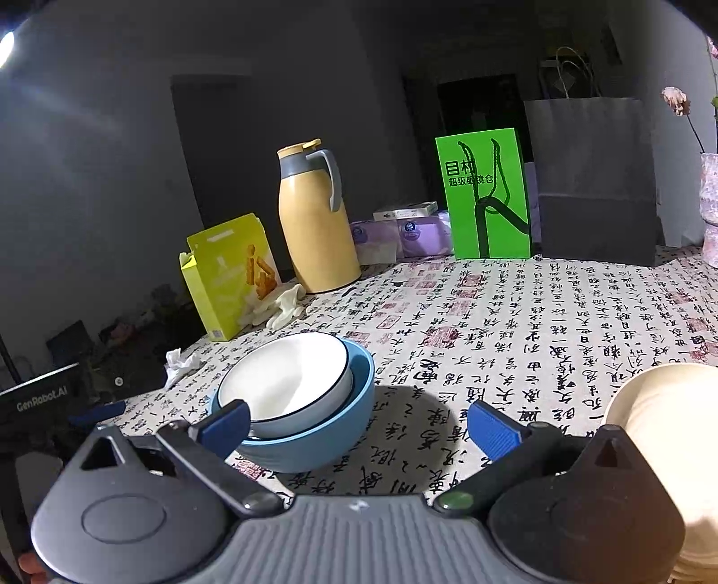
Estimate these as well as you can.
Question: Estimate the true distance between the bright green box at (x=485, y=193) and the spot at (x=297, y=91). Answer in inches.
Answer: 120.1 in

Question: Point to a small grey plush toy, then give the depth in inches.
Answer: not in the image

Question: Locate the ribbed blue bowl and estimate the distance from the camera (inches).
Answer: (x=314, y=431), 8.9 in

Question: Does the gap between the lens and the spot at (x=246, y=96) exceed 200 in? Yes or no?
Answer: no

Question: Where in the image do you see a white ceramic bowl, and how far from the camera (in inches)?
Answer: (x=287, y=382), 13.2 in

